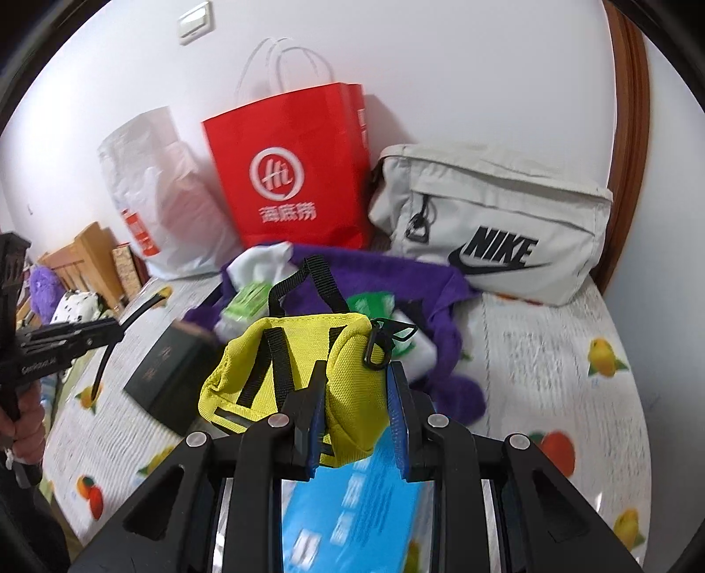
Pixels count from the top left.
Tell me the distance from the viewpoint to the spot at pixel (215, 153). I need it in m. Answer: 0.339
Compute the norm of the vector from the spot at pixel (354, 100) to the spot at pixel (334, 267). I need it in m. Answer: 0.254
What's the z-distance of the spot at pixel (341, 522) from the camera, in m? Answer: 0.129
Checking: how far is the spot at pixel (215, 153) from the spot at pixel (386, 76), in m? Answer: 0.297
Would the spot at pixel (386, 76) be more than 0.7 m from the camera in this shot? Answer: No.
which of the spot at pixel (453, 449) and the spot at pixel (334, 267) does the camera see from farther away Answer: spot at pixel (334, 267)
